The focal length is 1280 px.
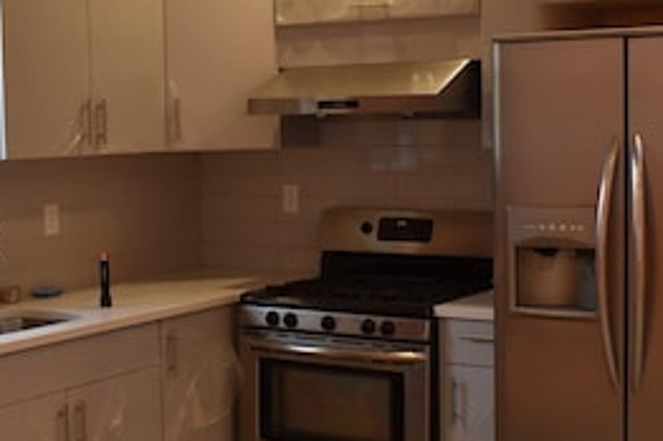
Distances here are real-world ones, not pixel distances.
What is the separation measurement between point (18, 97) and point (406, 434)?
1.63 metres

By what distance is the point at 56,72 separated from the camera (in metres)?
4.10

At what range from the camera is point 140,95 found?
4.44m

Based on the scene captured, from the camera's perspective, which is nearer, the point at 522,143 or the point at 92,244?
the point at 522,143

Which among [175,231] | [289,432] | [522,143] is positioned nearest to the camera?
[522,143]

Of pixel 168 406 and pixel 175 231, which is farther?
pixel 175 231

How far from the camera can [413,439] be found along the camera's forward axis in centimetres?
413

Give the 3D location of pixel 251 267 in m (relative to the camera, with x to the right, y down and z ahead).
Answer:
(-0.33, 0.19, 5.21)

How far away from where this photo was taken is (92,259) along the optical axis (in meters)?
4.77

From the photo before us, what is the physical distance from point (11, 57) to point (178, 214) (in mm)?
1413

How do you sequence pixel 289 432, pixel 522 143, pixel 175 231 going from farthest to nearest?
pixel 175 231 → pixel 289 432 → pixel 522 143

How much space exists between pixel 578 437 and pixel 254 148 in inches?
67.9

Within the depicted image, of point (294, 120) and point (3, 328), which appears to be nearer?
point (3, 328)

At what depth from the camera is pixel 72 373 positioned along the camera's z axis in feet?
12.5

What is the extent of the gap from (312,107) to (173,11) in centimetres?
64

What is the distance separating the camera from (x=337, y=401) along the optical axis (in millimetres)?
4294

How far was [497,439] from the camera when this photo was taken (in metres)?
3.75

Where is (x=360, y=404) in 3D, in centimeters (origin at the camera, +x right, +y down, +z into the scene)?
(10, 61, 425)

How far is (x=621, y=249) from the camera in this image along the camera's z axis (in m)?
3.47

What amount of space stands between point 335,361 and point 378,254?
71 cm

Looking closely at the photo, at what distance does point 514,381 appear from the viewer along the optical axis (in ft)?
12.1

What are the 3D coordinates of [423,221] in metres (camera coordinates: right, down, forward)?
(0.34, 0.01, 4.76)

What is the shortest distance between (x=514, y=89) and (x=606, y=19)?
104cm
